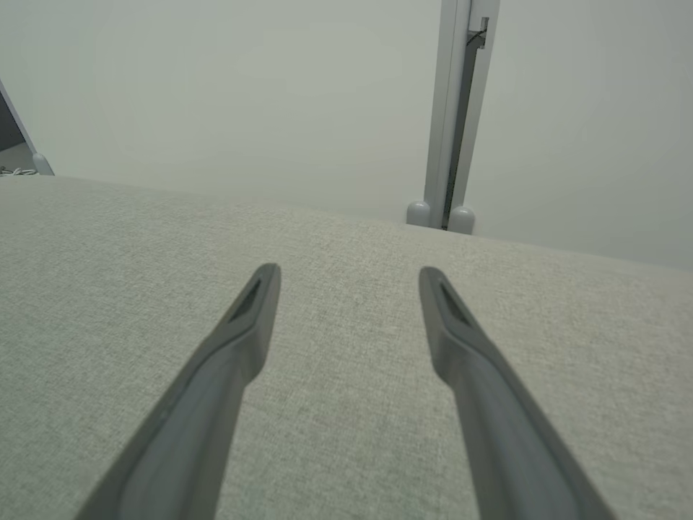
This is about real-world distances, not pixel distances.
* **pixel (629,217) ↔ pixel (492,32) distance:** 309 mm.
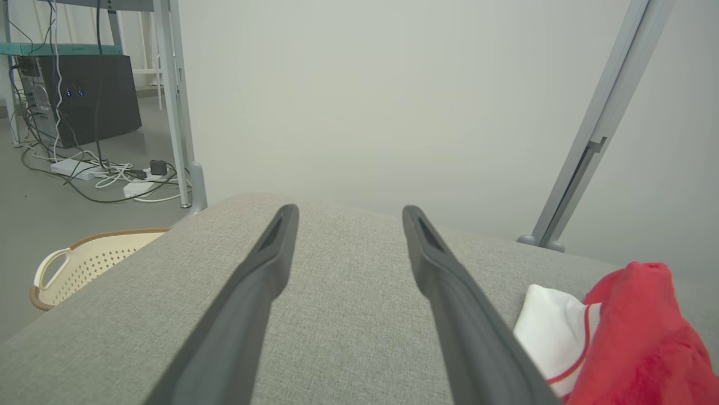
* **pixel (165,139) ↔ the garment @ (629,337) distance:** 2044 mm.
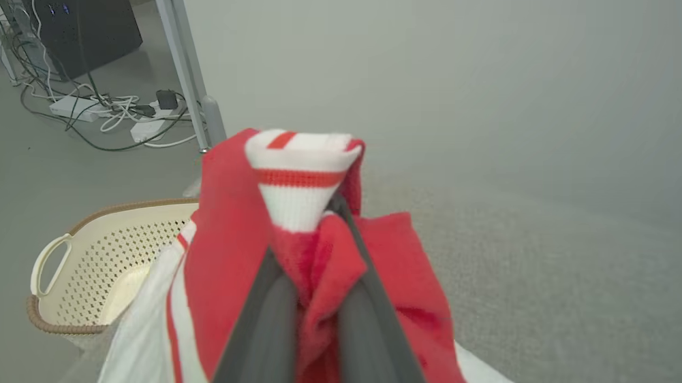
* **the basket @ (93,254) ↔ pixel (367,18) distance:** 619 mm.
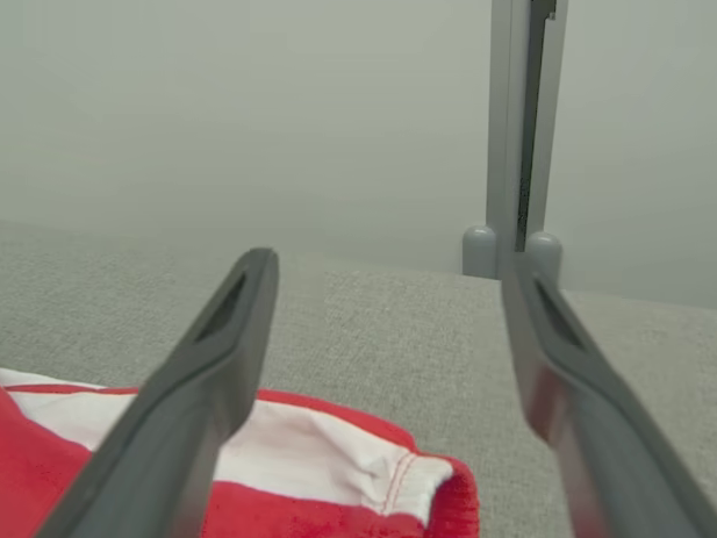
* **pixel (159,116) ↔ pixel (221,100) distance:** 95 mm.
